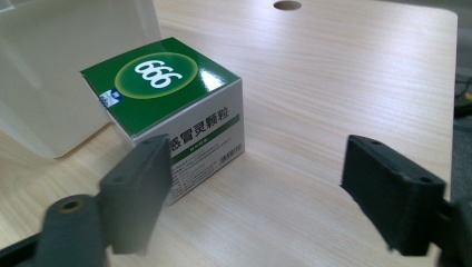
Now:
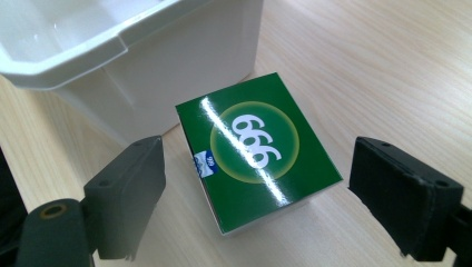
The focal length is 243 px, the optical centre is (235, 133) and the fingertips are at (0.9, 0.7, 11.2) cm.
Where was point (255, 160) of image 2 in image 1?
[158, 83]
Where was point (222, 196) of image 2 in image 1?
[128, 113]
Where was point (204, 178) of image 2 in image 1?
[110, 107]
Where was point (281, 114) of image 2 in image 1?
[180, 55]
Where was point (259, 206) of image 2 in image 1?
[166, 109]
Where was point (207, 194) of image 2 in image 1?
[115, 118]
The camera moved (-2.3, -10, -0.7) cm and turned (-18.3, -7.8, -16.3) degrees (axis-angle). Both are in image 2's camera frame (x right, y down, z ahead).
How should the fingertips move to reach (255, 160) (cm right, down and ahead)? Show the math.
In image 1: (158, 83)
Lens distortion: small
Corrected for the turn = (158, 83) rotated by (18.3, 7.8, 16.3) degrees = (215, -21)
Shift in y = -21 - 160 = -181 px
Pixels from centre = -21 - 133 = -154 px
Depth = (focal length * move down - pixels from centre * move ahead) / shift = (243 * (-10) - (-154) * (-0.7)) / (-181) = (-2430 - 107.8) / (-181) = -2537.8 / (-181) = 14.0 cm
Right of the camera = (x - centre x) * depth / focal length = (255 - 235) * 14.0 / 243 = 1.2 cm
Down from the camera = (y - centre y) * depth / focal length = (160 - 133) * 14.0 / 243 = 1.6 cm
Offset = (right, down, depth) - fingertips = (1.2, 1.6, 14.0) - (0.9, 0.7, 11.2) = (0.3, 0.9, 2.8) cm
Between the fingers? no
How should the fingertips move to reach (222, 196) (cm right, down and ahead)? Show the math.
In image 1: (128, 113)
Lens distortion: small
Corrected for the turn = (128, 113) rotated by (18.3, 7.8, 16.3) degrees = (178, 7)
Shift in y = 7 - 196 = -189 px
Pixels from centre = 7 - 133 = -126 px
Depth = (focal length * move down - pixels from centre * move ahead) / shift = (243 * (-10) - (-126) * (-0.7)) / (-189) = (-2430 - 88.2) / (-189) = -2518.2 / (-189) = 13.3 cm
Right of the camera = (x - centre x) * depth / focal length = (222 - 235) * 13.3 / 243 = -0.7 cm
Down from the camera = (y - centre y) * depth / focal length = (196 - 133) * 13.3 / 243 = 3.4 cm
Offset = (right, down, depth) - fingertips = (-0.7, 3.4, 13.3) - (0.9, 0.7, 11.2) = (-1.6, 2.7, 2.1) cm
Between the fingers? no
